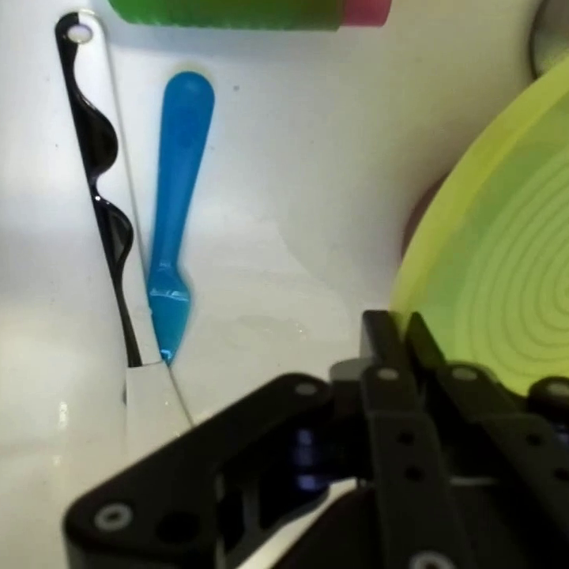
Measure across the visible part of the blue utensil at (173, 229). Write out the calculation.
Actual size ≈ 13.6 cm
Edge pixels: (160, 350), (192, 72)
Apparent size = sqrt((192 - 160)^2 + (350 - 72)^2) = 280 px
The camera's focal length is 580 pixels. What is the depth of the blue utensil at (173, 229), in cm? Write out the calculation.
Distance = focal length * actual size / apparent size = 580 * 13.6 / 280 = 28.2 cm
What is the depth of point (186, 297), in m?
0.292
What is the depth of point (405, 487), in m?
0.083
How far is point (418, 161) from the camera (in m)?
0.287
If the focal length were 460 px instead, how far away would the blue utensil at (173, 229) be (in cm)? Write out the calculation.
Distance = focal length * actual size / apparent size = 460 * 13.6 / 280 = 22.3 cm
